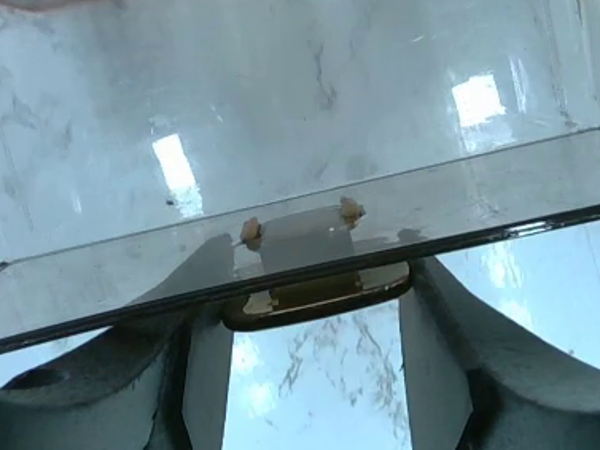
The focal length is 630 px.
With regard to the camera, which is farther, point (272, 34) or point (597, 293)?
point (597, 293)

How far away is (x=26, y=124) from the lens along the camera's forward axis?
236mm

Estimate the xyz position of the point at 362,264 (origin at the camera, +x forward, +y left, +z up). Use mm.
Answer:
(113, -11, -7)

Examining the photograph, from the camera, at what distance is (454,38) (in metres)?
0.231

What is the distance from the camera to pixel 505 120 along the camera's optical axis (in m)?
0.238

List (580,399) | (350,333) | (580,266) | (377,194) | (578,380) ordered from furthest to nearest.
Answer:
(580,266)
(377,194)
(350,333)
(578,380)
(580,399)

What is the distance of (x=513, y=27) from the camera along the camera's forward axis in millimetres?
230

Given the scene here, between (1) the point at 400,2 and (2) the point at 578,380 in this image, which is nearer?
(2) the point at 578,380

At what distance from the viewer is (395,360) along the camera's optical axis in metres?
0.085

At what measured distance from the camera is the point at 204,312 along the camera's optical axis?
0.113 metres

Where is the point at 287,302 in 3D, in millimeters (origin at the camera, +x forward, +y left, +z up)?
(114, 2, -14)

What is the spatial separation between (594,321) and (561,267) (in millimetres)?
29

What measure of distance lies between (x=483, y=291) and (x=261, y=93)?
0.119 m

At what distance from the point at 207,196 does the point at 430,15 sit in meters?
0.110

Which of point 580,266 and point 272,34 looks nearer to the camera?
point 272,34

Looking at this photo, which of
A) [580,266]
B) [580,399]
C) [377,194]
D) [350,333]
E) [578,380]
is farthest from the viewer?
[580,266]

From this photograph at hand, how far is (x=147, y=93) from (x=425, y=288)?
0.156m

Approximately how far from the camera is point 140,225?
0.807ft

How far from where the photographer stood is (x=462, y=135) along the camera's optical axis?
0.240m

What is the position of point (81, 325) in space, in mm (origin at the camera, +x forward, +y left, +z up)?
(105, 36, -16)

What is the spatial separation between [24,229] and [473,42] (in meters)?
0.187

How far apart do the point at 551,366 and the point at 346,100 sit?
0.171m

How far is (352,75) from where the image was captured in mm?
234
